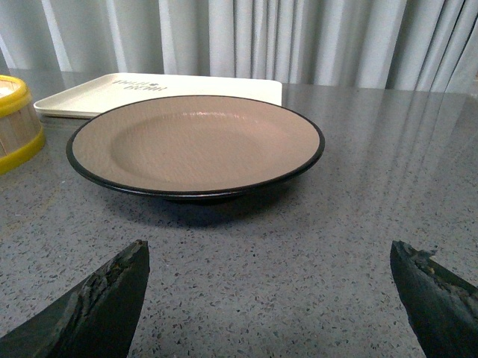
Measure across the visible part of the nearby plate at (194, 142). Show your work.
Actual size ≈ 20.4 cm
Edge pixels: (66, 149), (323, 149)
Apparent size = 323 − 66 = 257 px
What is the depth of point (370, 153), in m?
0.36
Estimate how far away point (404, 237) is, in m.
0.22
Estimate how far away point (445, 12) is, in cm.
56.2
